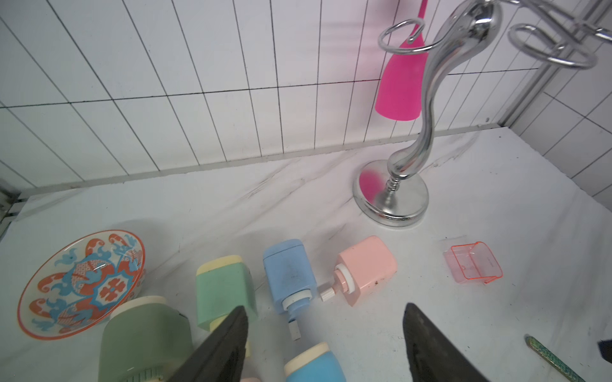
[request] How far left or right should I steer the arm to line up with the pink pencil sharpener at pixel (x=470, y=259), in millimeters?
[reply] 257 mm right to line up with the pink pencil sharpener at pixel (x=470, y=259).
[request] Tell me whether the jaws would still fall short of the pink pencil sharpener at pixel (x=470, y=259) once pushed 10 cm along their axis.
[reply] Yes.
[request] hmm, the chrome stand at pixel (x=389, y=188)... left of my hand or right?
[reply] That's right.
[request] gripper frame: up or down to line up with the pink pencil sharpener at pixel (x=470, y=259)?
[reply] In gripper coordinates, the vertical direction toward the pink pencil sharpener at pixel (x=470, y=259) is down.
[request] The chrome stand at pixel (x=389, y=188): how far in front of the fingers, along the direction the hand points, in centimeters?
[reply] 30.1 cm more.
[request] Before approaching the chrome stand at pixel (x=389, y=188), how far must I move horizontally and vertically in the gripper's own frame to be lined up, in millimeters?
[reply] The alignment correction needed for the chrome stand at pixel (x=389, y=188) in gripper coordinates is 138 mm right and 90 mm down.
